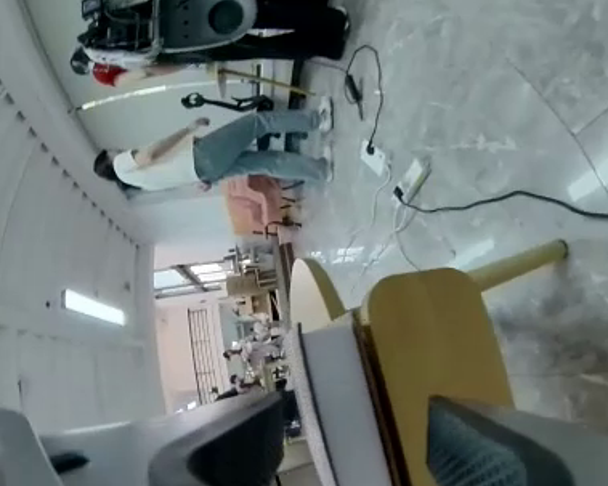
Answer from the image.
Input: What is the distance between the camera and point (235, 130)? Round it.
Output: 1.4 m
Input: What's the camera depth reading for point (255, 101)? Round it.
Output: 2.2 m
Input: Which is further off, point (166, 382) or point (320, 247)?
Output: Point (166, 382)
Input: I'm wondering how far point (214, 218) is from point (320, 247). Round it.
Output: 2.6 m
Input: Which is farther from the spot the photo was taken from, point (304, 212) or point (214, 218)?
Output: Point (214, 218)
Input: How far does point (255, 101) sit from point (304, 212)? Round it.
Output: 1.2 m
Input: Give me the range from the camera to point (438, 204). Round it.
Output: 0.6 m
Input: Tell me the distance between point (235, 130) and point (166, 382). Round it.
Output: 4.9 m
